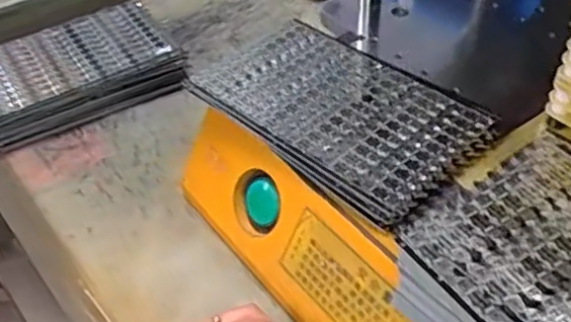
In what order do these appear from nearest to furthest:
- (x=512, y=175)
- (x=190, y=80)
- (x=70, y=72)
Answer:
1. (x=512, y=175)
2. (x=190, y=80)
3. (x=70, y=72)

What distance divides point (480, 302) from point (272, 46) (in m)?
0.296

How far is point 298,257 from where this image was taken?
0.442 m

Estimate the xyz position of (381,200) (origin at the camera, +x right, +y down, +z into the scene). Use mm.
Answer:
(59, 24, 396)

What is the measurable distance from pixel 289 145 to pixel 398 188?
8.1cm

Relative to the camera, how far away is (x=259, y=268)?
0.472 m

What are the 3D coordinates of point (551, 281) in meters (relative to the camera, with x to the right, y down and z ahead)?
(0.121, 0.055, 0.293)

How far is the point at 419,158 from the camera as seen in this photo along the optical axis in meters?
0.422

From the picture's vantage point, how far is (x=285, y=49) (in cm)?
51.8

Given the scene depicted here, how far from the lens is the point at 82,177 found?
1.839ft

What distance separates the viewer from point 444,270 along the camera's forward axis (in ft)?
0.977

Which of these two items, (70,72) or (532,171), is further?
(70,72)

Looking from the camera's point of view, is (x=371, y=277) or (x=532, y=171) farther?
(x=371, y=277)

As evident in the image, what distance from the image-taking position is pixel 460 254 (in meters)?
0.304

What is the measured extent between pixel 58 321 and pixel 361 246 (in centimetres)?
55.3

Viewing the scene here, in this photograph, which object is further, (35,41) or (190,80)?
(35,41)

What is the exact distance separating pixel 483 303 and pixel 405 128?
7.16 inches

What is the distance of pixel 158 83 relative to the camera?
622 mm

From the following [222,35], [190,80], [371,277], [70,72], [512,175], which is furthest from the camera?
[222,35]

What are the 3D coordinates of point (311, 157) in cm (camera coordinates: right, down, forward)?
(1.8, -0.2, 43.1)

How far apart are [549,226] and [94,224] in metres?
0.350

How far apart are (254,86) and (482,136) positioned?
6.62 inches

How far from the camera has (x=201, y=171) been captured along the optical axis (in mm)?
515
